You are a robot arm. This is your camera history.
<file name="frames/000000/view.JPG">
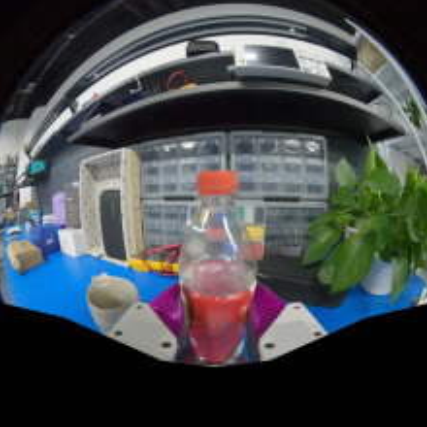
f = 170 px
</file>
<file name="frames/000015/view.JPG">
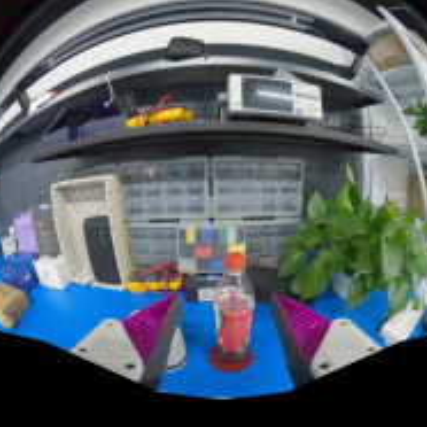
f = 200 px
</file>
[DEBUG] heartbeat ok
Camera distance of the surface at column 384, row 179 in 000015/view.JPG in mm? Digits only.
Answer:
686
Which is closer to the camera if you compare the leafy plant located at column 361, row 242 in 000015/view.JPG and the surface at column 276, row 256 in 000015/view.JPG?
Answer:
leafy plant located at column 361, row 242 in 000015/view.JPG
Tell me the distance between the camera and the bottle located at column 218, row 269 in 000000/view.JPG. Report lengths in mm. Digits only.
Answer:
94
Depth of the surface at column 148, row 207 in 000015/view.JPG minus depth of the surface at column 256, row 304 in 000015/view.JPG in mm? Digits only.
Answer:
102
